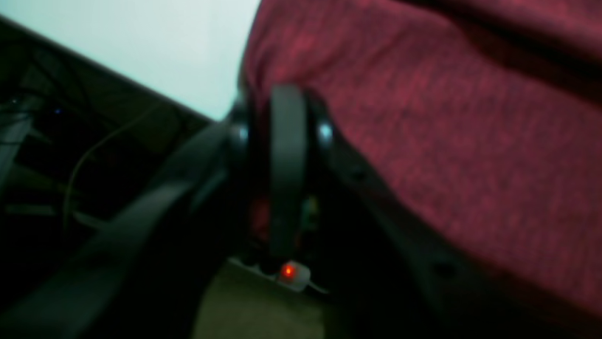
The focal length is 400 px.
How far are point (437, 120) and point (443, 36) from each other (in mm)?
29

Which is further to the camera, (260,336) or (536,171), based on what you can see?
(260,336)

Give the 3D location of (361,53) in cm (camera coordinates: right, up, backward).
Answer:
(2.0, 3.9, -13.2)

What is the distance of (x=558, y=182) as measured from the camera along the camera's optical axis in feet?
0.488

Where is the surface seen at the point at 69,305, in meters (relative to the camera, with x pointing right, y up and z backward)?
(-0.031, -0.018, -0.053)

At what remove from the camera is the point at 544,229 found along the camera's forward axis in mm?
146

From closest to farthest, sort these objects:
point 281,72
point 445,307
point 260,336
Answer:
point 445,307 → point 281,72 → point 260,336

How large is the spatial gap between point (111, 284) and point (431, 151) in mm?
109

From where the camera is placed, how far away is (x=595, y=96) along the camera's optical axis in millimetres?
154

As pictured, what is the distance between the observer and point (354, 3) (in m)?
0.129

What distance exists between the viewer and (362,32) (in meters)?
0.131

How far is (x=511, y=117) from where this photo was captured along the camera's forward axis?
143 millimetres

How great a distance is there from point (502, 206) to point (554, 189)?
0.022 m

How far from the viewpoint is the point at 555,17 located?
0.466ft

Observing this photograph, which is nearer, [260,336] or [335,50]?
[335,50]

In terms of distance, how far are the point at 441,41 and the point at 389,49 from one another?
0.019 m

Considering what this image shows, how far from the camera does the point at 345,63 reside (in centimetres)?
13.2

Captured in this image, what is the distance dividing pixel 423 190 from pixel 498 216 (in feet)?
0.092

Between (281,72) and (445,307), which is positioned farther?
(281,72)

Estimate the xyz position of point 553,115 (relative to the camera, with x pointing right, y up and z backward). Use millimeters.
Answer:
(90, 20, -148)

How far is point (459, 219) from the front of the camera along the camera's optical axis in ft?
0.454

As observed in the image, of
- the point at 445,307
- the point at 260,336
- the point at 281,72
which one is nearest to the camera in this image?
the point at 445,307

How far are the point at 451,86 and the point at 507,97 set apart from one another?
0.068 feet
